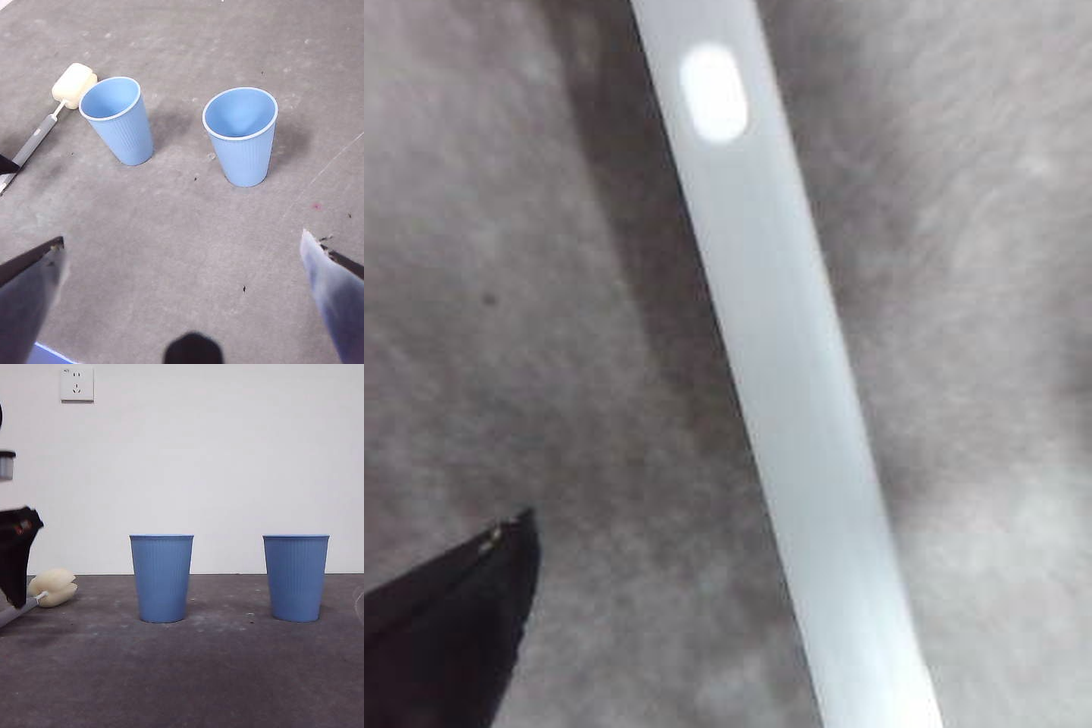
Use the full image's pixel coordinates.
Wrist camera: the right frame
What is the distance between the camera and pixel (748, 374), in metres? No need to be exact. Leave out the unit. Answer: 0.16
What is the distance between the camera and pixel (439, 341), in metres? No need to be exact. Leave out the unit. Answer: 0.18
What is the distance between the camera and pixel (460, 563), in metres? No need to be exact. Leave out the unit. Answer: 0.12
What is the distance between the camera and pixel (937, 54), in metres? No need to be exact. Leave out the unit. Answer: 0.17
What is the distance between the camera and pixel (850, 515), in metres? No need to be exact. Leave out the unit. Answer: 0.16
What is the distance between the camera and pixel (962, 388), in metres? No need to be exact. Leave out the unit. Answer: 0.17
